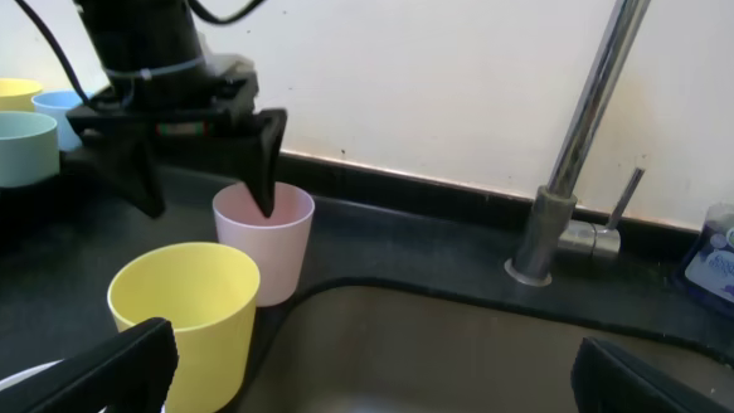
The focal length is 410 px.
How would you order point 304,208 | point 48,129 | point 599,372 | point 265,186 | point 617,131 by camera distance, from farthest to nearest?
point 617,131
point 48,129
point 304,208
point 265,186
point 599,372

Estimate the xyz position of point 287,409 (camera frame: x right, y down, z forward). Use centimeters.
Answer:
(-5.5, 14.1, 28.6)

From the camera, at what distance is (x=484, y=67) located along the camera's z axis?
443 millimetres

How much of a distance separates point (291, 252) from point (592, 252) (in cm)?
29.2

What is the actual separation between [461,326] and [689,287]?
0.872 ft

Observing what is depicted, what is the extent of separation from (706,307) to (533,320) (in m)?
0.19

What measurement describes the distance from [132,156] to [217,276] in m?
0.09

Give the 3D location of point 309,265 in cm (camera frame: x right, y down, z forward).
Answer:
(-5.4, 5.5, 38.8)

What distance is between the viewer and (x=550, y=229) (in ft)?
1.27

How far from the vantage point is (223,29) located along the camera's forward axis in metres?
0.46

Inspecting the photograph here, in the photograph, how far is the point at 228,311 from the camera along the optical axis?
0.27 meters

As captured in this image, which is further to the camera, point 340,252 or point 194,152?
point 340,252

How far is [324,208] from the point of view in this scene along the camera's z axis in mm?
490

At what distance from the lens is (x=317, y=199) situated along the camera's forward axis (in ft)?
1.66

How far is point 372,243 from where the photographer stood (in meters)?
0.43

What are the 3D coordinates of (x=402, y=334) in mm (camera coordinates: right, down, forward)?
(32, 116, 372)

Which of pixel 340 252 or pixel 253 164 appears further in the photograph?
pixel 340 252

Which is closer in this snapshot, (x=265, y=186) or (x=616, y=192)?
(x=265, y=186)

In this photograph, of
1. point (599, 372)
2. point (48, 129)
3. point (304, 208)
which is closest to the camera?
point (599, 372)

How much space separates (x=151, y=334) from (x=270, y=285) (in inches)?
9.32

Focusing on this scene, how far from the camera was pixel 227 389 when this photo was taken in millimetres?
242

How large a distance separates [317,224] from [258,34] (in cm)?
22.1

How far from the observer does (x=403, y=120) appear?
47.7 centimetres
